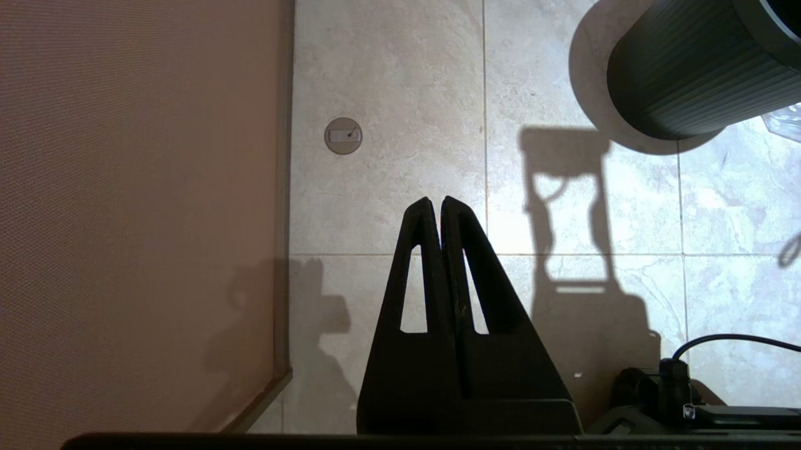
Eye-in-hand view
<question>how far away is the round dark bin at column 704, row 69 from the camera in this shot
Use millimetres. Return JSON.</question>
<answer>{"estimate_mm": 441}</answer>
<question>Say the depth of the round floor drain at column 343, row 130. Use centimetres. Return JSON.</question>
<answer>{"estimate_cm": 63.0}</answer>
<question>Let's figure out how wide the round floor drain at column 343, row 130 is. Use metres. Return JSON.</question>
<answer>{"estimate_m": 0.057}</answer>
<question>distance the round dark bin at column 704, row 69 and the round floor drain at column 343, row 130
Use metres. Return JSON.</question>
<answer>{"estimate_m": 0.466}</answer>
